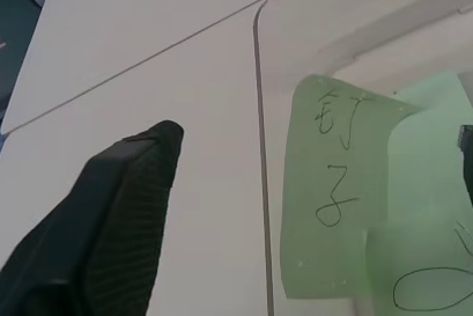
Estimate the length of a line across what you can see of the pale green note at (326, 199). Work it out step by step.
Real size ~ 8.8 cm
Endpoints: (296, 298), (360, 89)
Size in pixels = sqrt((360 - 296)**2 + (298 - 89)**2) = 219 px
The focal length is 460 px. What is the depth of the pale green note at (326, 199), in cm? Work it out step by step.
Depth = focal length * real size / size in pixels = 460 * 8.8 / 219 = 18.5 cm
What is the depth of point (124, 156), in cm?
7.6
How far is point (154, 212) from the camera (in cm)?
8.4
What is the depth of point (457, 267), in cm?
16.5
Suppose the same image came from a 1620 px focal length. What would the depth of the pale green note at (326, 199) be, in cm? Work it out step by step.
Depth = focal length * real size / size in pixels = 1620 * 8.8 / 219 = 65.1 cm
